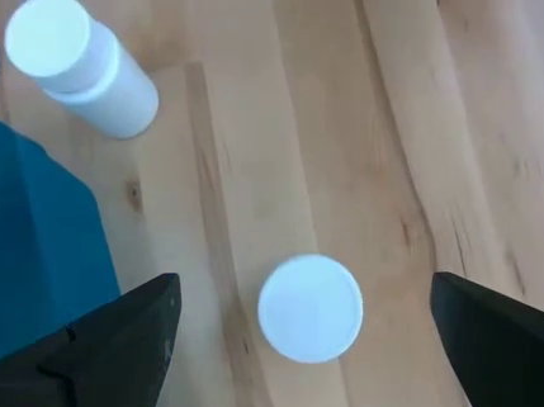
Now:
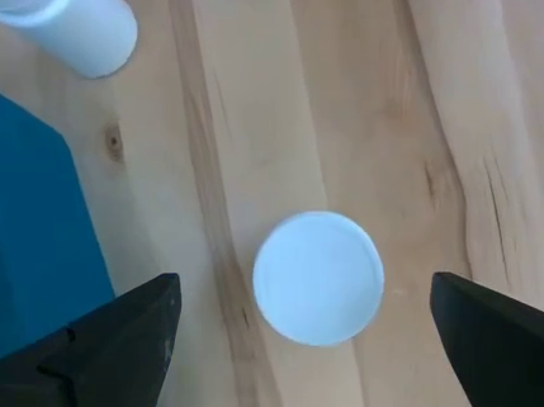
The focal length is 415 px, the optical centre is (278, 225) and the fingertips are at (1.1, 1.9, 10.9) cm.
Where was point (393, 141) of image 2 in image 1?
[373, 195]
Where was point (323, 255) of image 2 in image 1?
[316, 290]
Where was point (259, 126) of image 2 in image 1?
[260, 181]
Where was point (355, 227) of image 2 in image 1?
[341, 268]
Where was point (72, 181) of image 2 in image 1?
[98, 227]
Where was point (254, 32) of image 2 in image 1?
[256, 102]
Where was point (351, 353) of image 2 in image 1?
[339, 378]
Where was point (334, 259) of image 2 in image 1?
[324, 293]
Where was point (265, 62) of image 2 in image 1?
[266, 127]
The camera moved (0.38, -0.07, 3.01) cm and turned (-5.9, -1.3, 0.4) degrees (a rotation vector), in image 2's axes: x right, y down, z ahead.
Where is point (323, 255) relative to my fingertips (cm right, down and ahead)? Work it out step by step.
Match in image 1: (316, 290)
Lens distortion: small
With the camera's turn undone = (316, 290) rotated by (5.9, 1.3, -0.4) degrees = (325, 247)
Parallax in y = 247 - 255 = -8 px, too small to triangulate
Estimated depth ≈ 11.1 cm
Right of the camera = (x - centre x) × depth / focal length = (323 - 278) × 11.1 / 415 = 1.2 cm
Down from the camera = (y - centre y) × depth / focal length = (255 - 225) × 11.1 / 415 = 0.8 cm
Offset = (right, down, depth) - fingertips = (1.2, 0.8, 11.1) - (1.1, 1.9, 10.9) = (0.1, -1.1, 0.2) cm
Would closing now pinch that exact spot? maybe
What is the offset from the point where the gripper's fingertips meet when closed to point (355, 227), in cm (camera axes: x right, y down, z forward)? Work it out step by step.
Match in image 1: (341, 268)
Lens distortion: small
With the camera's turn undone = (341, 268) rotated by (5.9, 1.3, -0.4) degrees = (350, 225)
Parallax in x = 350 - 355 = -5 px, too small to triangulate
Estimated depth ≈ 11.1 cm
Right of the camera = (x - centre x) × depth / focal length = (355 - 278) × 11.1 / 415 = 2.1 cm
Down from the camera = (y - centre y) × depth / focal length = (227 - 225) × 11.1 / 415 = 0.1 cm
Offset = (right, down, depth) - fingertips = (2.1, 0.1, 11.1) - (1.1, 1.9, 10.9) = (1.0, -1.8, 0.2) cm
Would closing now pinch that exact spot? maybe
